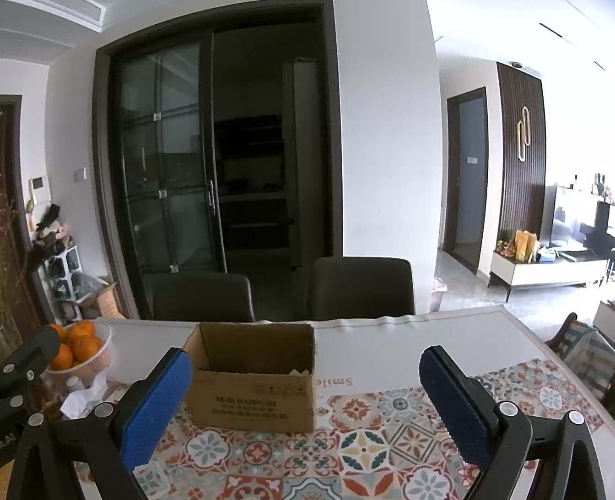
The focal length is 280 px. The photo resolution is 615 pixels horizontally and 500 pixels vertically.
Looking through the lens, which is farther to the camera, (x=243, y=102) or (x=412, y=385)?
(x=243, y=102)

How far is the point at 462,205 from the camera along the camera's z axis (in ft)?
11.14

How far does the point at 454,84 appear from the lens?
2.75 m

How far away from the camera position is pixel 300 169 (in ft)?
5.62

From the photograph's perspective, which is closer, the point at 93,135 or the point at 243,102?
the point at 93,135

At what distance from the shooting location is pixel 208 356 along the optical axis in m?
0.55

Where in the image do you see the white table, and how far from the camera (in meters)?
(461, 334), 0.685 meters

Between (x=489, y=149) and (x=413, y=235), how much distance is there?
1.78 metres

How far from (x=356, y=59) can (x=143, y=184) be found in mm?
1501

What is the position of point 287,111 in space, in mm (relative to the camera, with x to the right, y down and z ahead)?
(-124, -862, 1609)

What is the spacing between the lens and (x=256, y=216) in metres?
3.42

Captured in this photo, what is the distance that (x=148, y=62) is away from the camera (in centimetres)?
133.3

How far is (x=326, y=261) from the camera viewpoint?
3.282 feet

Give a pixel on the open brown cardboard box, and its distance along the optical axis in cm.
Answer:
[252,377], 38.4 cm

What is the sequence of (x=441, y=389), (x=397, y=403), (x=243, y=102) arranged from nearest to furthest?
(x=441, y=389)
(x=397, y=403)
(x=243, y=102)

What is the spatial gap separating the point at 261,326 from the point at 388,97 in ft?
4.62

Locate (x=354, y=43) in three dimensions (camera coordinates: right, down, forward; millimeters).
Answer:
(262, -1158, 1254)

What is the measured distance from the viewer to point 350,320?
799 mm

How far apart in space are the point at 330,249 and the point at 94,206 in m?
1.64
